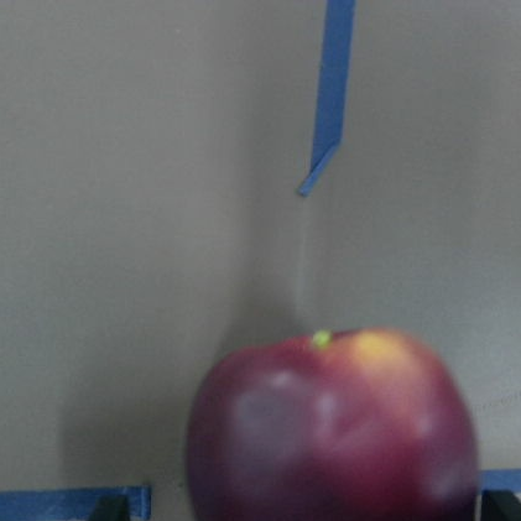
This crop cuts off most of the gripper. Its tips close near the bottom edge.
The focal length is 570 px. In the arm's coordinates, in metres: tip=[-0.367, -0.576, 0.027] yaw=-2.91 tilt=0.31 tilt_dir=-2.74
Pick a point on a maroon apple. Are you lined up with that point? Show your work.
Maroon apple: pixel (334, 463)
Where the gripper would land: (301, 505)
Gap right in the picture ≈ 0.006 m
Gap up in the picture ≈ 0.014 m
Picture right, in the arm's axes = (cos(yaw), sin(yaw)) = (cos(-2.91), sin(-2.91)) = (-0.973, -0.230)
Picture up, in the arm's axes = (-sin(yaw), cos(yaw)) = (0.230, -0.973)
Move = gap right × picture right + gap up × picture up = 0.006 × (-0.973, -0.230) + 0.014 × (0.230, -0.973) = (-0.003, -0.015) m
Target = tip + move = (-0.367, -0.576) + (-0.003, -0.015) = (-0.370, -0.591) m
Length of the move = √((-0.003)² + (-0.015)²) = 0.015 m
Lined up (within 0.02 m)? 0.015 < 0.02, so yes
